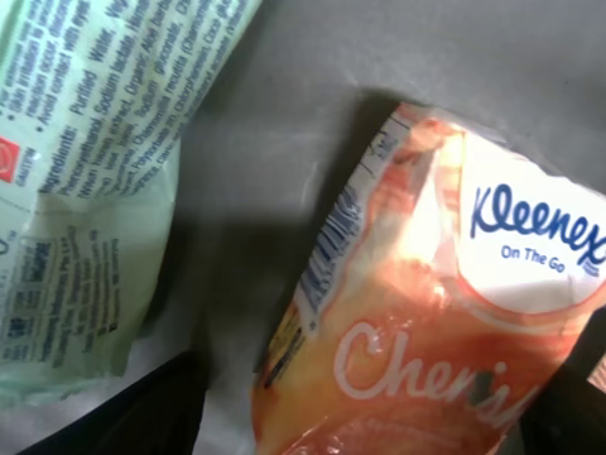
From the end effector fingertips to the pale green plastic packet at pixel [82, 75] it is 7.7 cm.
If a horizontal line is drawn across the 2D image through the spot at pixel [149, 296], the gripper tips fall below it.
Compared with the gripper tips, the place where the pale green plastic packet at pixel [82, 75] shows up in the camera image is higher.
